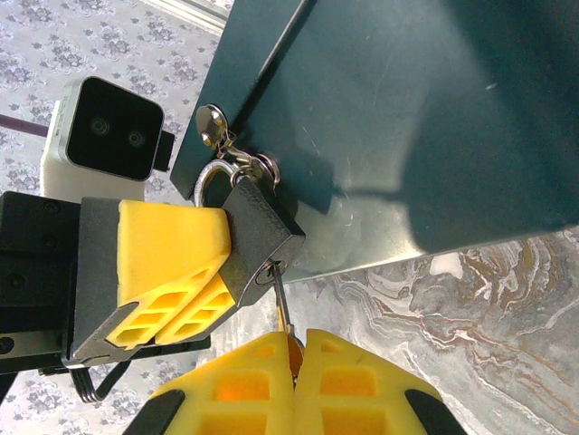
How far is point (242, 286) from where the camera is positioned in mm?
111

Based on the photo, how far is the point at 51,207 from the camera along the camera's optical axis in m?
0.144

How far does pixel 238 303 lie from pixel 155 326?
0.126ft

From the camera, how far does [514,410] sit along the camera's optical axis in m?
0.133

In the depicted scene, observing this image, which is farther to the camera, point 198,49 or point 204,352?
point 198,49

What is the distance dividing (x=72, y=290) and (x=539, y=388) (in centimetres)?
18.2

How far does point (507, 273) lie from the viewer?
0.491 feet

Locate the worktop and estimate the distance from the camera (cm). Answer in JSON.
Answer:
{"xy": [470, 308], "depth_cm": 16.1}

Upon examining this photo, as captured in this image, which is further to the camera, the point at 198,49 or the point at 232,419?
the point at 198,49

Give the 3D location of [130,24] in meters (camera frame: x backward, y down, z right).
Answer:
(-0.668, -0.370, -0.305)

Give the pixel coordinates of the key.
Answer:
(281, 306)

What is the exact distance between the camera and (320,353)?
0.078 metres

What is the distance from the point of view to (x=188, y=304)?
0.434ft

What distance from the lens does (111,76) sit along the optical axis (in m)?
0.651

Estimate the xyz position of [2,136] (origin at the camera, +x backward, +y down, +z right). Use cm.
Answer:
(-58.3, -13.6, -48.1)

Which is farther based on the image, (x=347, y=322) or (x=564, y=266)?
(x=347, y=322)

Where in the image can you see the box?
[407, 118]

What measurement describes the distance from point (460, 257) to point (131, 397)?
660 millimetres

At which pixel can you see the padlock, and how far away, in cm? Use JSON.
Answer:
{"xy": [258, 226], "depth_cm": 10.8}

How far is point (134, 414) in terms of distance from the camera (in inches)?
24.78

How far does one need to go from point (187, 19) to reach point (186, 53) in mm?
69
